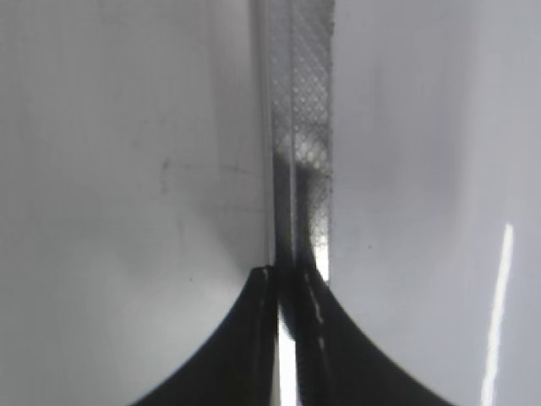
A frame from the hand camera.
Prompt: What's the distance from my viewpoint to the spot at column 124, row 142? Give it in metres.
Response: ~0.112 m.

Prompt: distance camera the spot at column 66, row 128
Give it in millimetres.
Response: ~109 mm.

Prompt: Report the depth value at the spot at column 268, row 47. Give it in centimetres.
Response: ~10.3 cm.

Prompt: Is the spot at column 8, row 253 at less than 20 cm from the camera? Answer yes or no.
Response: Yes.

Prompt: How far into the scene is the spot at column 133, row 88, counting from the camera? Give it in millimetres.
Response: ~108 mm.

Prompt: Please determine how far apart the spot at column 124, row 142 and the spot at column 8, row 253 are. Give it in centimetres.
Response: ~4.7 cm.

